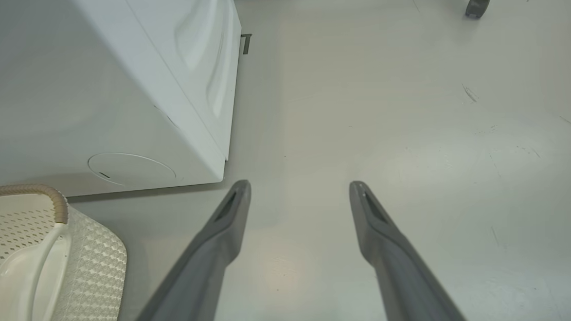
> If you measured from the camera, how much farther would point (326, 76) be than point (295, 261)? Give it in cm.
18.6 centimetres.
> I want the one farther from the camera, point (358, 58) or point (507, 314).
Point (358, 58).
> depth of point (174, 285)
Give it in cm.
6.1 centimetres.
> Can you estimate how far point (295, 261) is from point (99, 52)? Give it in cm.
30.9 centimetres.
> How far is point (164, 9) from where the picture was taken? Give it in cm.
26.7 centimetres.
